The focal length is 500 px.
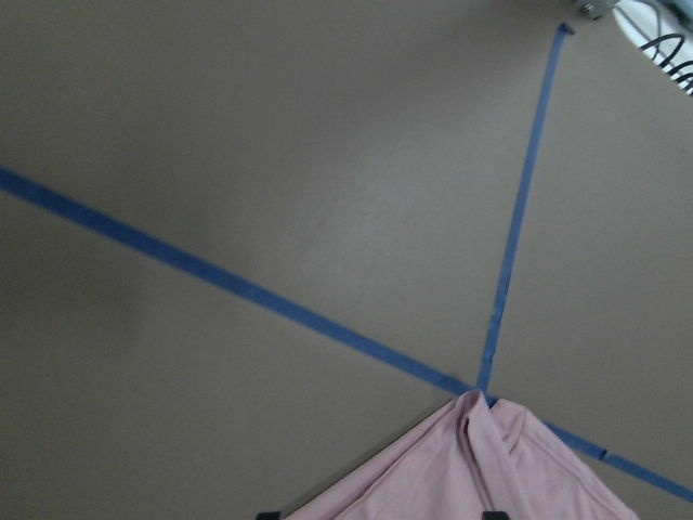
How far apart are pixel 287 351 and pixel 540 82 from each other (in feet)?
0.890

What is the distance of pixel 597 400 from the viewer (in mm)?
347

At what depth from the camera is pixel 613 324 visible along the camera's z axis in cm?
36.5

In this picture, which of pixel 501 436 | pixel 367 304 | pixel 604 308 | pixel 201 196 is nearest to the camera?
pixel 201 196

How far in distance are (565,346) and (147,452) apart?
0.874ft

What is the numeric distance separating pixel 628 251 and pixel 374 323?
0.228m

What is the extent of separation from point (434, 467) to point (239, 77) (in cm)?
23.8

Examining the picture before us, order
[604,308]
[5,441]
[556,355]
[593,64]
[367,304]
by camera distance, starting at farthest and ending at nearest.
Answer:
[593,64] → [604,308] → [556,355] → [367,304] → [5,441]

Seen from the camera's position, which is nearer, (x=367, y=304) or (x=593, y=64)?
(x=367, y=304)

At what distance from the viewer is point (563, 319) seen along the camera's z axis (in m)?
0.345

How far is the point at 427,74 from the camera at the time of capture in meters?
0.325

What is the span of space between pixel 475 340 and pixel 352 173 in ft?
0.415

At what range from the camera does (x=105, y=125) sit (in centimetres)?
23.5

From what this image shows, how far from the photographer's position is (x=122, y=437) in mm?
222

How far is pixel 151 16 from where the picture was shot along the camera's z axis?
253 mm

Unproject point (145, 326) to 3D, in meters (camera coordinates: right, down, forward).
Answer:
(-0.092, 0.029, 0.230)

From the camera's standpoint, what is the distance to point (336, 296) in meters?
0.272

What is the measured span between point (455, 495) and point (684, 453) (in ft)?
0.707

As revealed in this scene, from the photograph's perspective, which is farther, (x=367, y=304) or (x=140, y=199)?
(x=367, y=304)

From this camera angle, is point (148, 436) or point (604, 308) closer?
point (148, 436)

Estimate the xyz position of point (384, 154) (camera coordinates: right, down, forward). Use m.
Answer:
(0.023, -0.065, 0.301)

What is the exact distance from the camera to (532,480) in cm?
30.8

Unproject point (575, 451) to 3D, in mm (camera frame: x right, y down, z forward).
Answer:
(151, 124, 332)
